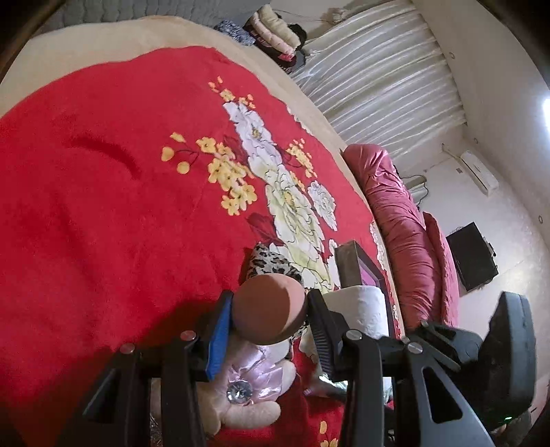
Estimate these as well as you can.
Could you tell me how far apart point column 195, row 309 and point column 134, row 110 really are? Answer in a sentence.
My estimate is 0.186 m.
Is there a crimson quilt in this image?
yes
camera to the small plush bear seen at column 248, row 395 distance pls
Answer in a sentence.
The small plush bear seen at column 248, row 395 sits about 0.100 m away.
What's the length of the vector from point column 162, row 132 to the leopard-print scrunchie seen at column 271, row 263? Tell me briefly.
approx 0.160 m
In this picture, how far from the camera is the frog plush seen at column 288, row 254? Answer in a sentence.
I can't find the frog plush in this picture.
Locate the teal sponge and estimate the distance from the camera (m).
I can't answer that: there isn't a teal sponge in the photo.
